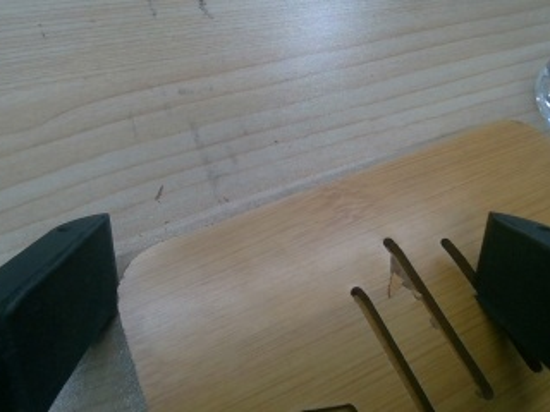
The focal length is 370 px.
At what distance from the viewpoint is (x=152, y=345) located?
0.073m

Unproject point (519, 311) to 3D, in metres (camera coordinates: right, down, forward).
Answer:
(0.048, 0.021, 0.075)

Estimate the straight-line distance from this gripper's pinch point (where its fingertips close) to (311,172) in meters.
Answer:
0.022

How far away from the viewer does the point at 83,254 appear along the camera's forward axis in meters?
0.069

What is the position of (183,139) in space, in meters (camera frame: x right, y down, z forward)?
(-0.031, -0.022, 0.122)

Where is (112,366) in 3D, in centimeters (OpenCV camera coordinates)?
(-3.9, 3.8, 8.7)

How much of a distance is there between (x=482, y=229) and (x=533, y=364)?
3.2cm

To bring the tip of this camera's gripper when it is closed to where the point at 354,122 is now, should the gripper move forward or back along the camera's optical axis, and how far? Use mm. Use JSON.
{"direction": "forward", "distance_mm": 22}

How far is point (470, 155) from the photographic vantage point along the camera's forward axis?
111mm

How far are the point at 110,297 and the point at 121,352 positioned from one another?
16 mm

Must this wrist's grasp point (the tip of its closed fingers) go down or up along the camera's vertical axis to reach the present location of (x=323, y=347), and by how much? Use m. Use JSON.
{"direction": "down", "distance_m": 0.022}

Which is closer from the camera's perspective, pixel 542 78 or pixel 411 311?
pixel 411 311

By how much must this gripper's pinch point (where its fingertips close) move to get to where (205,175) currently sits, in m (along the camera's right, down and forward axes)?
(-0.026, -0.017, 0.003)

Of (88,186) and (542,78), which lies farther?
(542,78)

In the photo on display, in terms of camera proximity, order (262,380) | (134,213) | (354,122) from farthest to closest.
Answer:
(354,122), (134,213), (262,380)

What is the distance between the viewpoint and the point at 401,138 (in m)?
0.135

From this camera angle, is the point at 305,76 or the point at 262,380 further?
the point at 305,76

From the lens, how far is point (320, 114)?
0.445 feet

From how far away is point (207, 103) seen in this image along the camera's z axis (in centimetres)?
13.1

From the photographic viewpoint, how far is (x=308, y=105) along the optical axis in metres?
0.137

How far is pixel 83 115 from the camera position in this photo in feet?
0.398

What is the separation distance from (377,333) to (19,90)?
135 millimetres

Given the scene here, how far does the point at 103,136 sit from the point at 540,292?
0.121 m

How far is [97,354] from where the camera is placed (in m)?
0.086

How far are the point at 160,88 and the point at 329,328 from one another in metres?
0.101

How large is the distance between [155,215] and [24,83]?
0.233ft

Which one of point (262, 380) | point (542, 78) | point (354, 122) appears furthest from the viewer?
point (542, 78)
